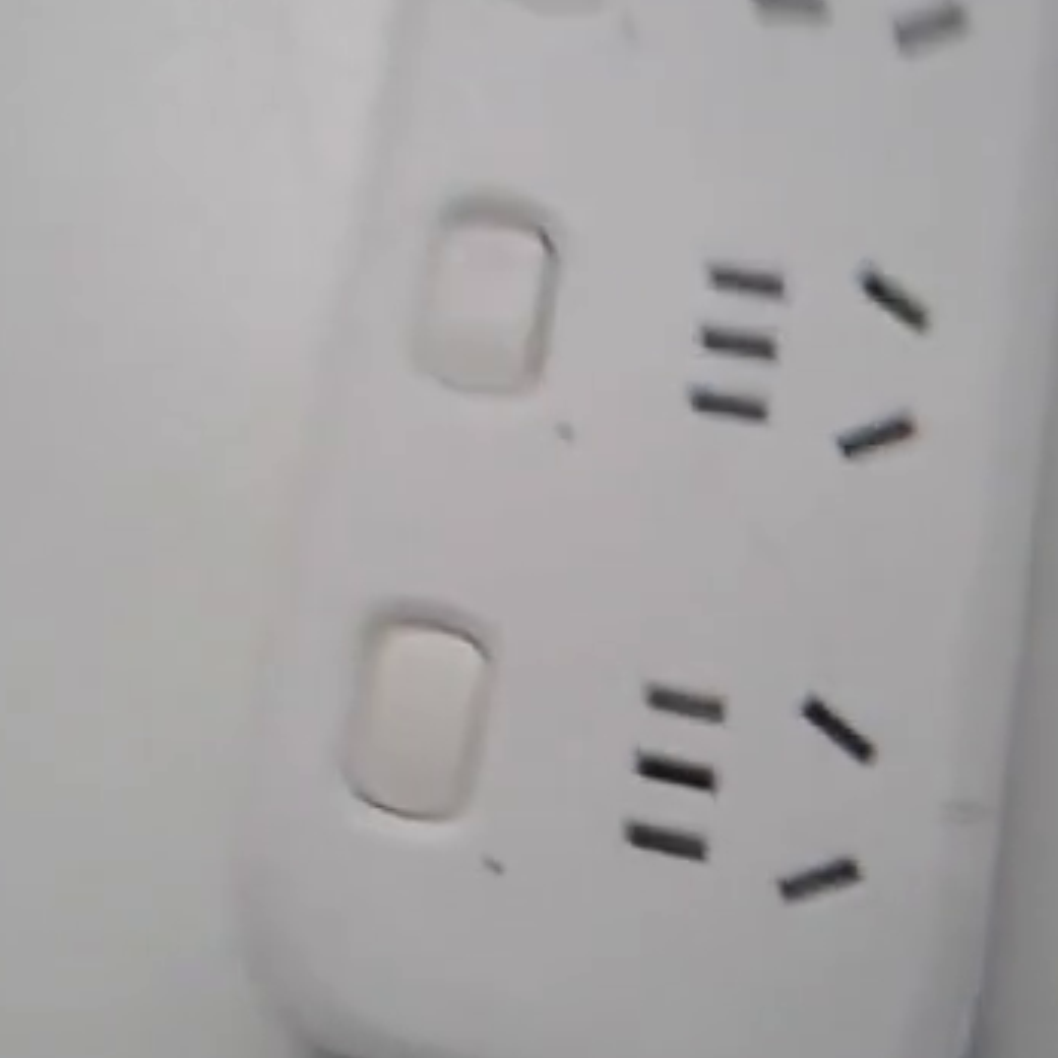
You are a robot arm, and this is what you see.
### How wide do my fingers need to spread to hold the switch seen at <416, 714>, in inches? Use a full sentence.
The width across the switch seen at <416, 714> works out to 0.5 inches.

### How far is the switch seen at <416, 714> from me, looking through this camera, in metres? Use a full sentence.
The distance between the lens and the switch seen at <416, 714> is 0.148 metres.

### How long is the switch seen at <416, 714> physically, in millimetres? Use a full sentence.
The longest visible dimension of the switch seen at <416, 714> is 19 millimetres.

